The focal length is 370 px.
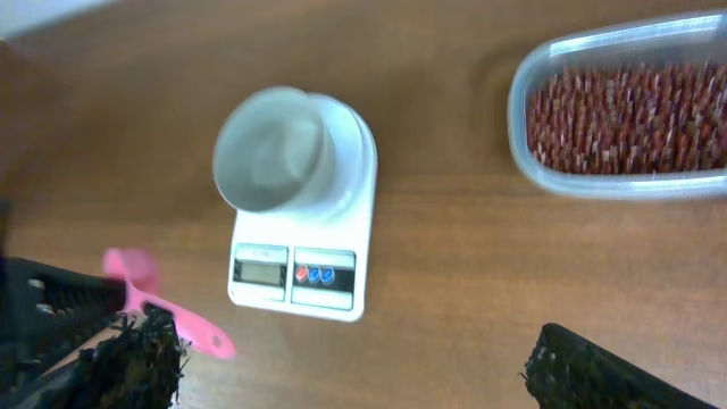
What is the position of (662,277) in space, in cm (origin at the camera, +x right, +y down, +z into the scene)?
(22.5, 5.5, 27.1)

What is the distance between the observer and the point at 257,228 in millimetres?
390

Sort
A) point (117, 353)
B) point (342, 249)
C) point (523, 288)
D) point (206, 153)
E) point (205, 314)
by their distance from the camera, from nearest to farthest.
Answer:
point (117, 353) < point (523, 288) < point (342, 249) < point (205, 314) < point (206, 153)

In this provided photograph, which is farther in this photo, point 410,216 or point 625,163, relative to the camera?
point 410,216

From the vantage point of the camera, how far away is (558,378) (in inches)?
3.36

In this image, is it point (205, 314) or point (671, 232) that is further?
point (205, 314)

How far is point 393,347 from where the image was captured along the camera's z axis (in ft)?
1.084

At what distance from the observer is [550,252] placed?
0.993 feet

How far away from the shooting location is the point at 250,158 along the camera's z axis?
1.250 feet

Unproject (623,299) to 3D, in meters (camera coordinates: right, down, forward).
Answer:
(0.199, 0.072, 0.276)

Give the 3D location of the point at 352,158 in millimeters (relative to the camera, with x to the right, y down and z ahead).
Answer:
(-7, -43, 351)

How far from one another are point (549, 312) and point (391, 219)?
0.513 feet

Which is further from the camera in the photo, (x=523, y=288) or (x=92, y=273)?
(x=92, y=273)

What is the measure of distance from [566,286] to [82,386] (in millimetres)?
315

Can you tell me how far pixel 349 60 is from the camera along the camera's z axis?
1.417 feet

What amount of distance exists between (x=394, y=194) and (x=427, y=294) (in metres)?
0.101

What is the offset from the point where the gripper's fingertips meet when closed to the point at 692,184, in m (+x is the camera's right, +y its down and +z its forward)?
(0.198, -0.046, 0.123)

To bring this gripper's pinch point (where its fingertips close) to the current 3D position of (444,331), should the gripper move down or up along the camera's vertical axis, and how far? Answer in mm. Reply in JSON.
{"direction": "down", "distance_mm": 75}

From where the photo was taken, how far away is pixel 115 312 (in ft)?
0.814

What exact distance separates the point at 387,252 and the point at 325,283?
2.61 inches

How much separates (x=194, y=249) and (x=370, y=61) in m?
0.305

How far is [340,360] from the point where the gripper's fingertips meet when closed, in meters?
0.275

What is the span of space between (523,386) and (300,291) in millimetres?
208

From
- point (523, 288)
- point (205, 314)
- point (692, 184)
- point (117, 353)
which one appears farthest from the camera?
point (205, 314)

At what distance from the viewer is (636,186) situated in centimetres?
22.8

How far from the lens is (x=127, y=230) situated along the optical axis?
0.500 metres

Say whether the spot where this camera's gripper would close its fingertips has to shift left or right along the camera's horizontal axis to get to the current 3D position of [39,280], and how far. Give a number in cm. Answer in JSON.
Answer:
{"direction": "left", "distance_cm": 20.2}
